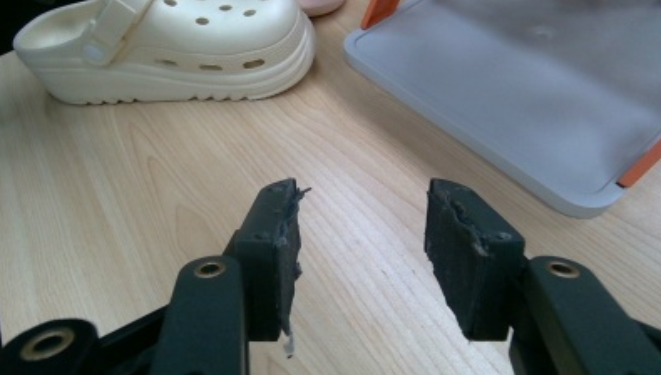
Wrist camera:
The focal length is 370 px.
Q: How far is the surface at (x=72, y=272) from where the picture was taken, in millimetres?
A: 242 mm
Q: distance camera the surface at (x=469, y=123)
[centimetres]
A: 26.1 cm
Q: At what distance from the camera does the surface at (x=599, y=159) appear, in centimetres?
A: 22.9 cm
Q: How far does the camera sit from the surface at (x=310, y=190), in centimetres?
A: 25.4 cm
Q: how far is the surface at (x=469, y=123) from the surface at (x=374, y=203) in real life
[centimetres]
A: 9.3 cm
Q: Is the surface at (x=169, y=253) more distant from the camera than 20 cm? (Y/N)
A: Y
